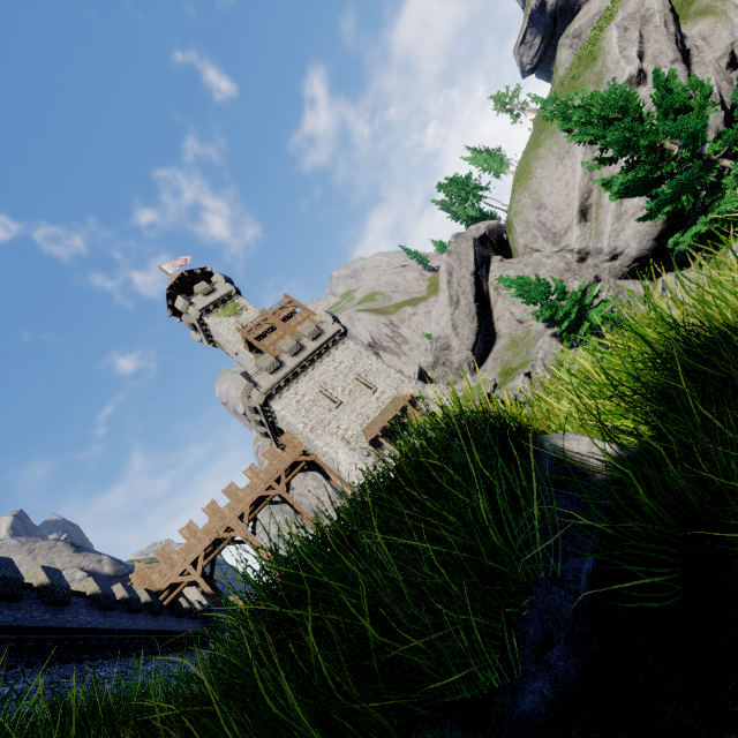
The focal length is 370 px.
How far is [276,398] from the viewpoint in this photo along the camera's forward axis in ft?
103

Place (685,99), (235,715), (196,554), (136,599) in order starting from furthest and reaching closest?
1. (196,554)
2. (136,599)
3. (685,99)
4. (235,715)

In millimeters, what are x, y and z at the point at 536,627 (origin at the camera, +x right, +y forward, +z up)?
(744, 1636, -1148)

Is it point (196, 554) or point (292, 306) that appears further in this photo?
point (292, 306)

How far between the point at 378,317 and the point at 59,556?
85.1 meters

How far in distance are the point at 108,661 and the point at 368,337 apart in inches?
2100

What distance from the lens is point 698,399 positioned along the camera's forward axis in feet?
5.59

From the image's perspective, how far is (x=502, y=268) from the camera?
3975cm

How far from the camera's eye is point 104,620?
61.2ft

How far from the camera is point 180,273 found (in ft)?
141

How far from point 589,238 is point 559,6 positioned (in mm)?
54410

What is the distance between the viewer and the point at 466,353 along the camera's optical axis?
125 ft

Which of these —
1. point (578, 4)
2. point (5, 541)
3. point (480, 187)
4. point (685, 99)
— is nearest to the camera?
point (685, 99)

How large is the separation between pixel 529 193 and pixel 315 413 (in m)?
32.1

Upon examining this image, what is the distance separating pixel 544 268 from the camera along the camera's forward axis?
36781 mm

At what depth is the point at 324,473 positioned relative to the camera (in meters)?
33.7

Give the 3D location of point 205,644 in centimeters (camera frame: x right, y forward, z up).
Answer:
(-1304, 2950, -2199)

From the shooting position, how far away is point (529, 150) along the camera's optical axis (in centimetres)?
4159

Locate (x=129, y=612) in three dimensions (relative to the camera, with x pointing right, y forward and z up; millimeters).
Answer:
(-14012, 21609, -14282)

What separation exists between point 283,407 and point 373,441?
8.08 metres

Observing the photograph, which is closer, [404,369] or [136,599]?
[136,599]

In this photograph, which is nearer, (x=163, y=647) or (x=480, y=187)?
(x=163, y=647)

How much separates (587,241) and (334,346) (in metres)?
25.8
